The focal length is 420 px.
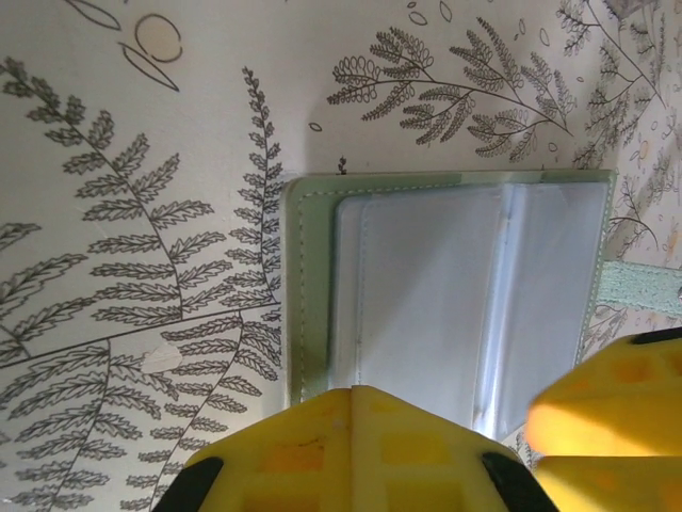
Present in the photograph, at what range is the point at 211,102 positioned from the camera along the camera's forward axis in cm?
7.6

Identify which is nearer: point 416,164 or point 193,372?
point 193,372

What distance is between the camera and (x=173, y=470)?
88 mm

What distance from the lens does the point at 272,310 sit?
94mm

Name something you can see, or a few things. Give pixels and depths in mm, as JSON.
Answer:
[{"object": "counter", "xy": [160, 160], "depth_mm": 73}, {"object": "card holder", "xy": [426, 289], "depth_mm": 113}]

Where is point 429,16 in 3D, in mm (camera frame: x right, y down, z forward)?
(21, -60, 102)

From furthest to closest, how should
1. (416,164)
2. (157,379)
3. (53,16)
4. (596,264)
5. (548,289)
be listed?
(596,264) → (548,289) → (416,164) → (157,379) → (53,16)

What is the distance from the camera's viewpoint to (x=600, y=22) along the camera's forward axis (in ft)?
0.49

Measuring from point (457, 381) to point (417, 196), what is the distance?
2.53 inches

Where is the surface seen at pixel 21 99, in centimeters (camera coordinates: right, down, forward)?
(-4.7, -2.3, 6.0)

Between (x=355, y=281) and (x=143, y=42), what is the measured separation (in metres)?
0.06

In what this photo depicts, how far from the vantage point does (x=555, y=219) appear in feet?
0.47

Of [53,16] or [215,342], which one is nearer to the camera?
[53,16]

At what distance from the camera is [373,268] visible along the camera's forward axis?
10.0 centimetres

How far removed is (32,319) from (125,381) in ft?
0.06

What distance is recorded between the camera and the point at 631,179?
19.9cm

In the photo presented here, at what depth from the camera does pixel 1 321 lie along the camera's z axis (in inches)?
2.54

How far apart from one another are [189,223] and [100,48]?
3.1 centimetres
